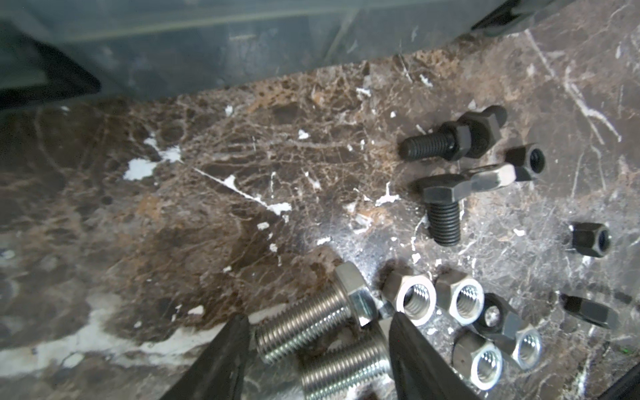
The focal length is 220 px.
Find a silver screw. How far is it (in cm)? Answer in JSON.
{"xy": [345, 300], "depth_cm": 9.3}
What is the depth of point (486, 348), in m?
0.125
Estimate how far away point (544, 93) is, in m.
0.159
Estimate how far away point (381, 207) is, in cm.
11.9
